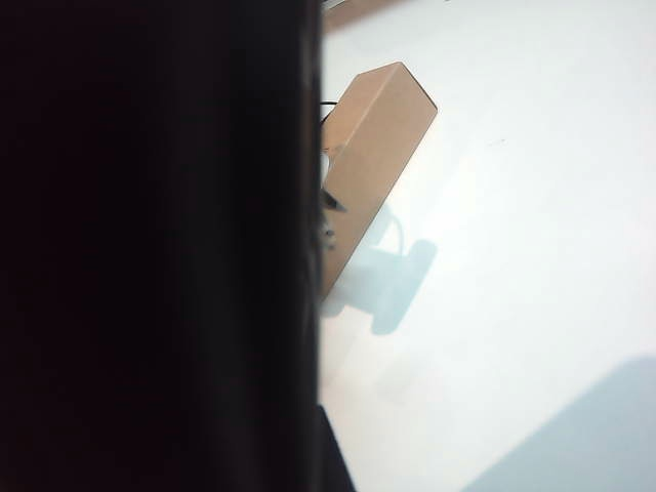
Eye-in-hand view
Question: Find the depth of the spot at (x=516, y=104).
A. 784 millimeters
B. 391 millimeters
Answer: B. 391 millimeters

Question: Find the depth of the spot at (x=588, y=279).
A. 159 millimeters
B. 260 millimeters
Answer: B. 260 millimeters

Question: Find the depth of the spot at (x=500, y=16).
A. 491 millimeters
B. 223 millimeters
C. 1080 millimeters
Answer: A. 491 millimeters

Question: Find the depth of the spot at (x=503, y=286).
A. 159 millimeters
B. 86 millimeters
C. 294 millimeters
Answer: C. 294 millimeters

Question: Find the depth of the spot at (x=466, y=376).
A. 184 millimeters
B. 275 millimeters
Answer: B. 275 millimeters

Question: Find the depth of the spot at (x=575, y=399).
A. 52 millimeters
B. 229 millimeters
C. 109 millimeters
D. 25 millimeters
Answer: B. 229 millimeters

